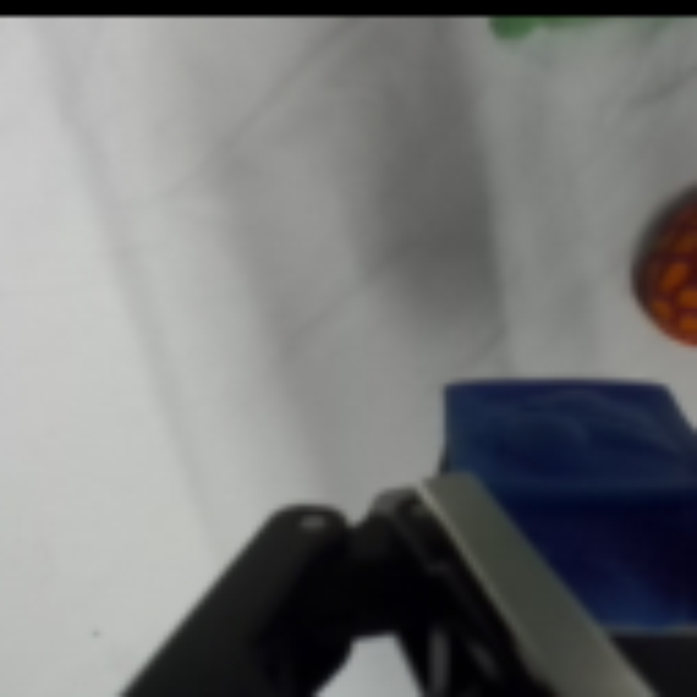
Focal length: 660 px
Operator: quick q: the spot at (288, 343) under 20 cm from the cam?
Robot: nope
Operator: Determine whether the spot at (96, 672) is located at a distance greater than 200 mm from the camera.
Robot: yep
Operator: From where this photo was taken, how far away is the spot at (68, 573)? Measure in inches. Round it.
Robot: 15 in
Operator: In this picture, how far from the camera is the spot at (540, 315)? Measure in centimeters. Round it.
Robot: 32 cm
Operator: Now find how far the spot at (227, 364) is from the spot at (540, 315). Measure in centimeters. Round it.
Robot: 16 cm
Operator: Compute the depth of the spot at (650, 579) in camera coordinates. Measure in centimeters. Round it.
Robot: 11 cm
